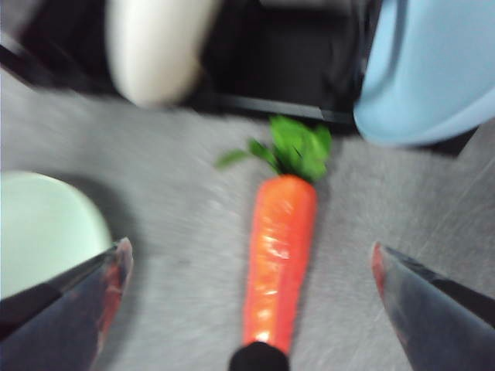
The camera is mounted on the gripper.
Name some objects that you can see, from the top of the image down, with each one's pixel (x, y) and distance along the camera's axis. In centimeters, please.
white oblong object: [154, 47]; 18.2 cm
light blue cup: [429, 78]; 18.6 cm
orange toy carrot: [285, 207]; 21.7 cm
white oblong object: [49, 227]; 29.1 cm

